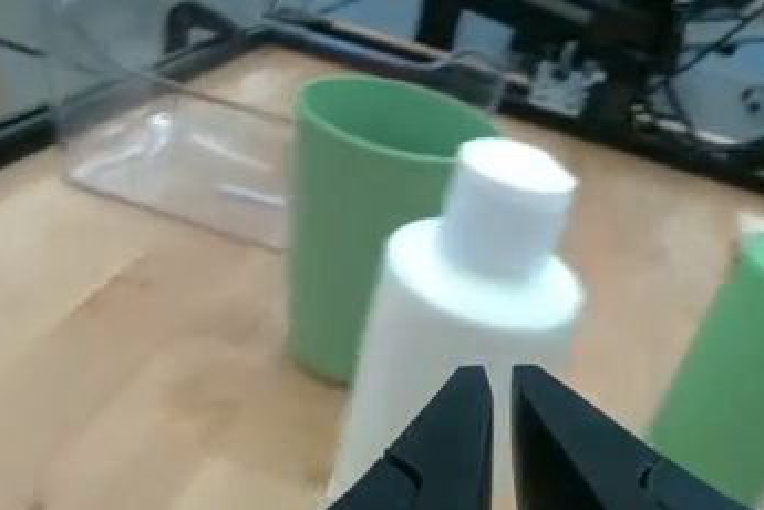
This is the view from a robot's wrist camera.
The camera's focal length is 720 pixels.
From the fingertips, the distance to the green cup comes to 16.3 cm.
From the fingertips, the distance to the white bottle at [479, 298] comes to 5.5 cm.
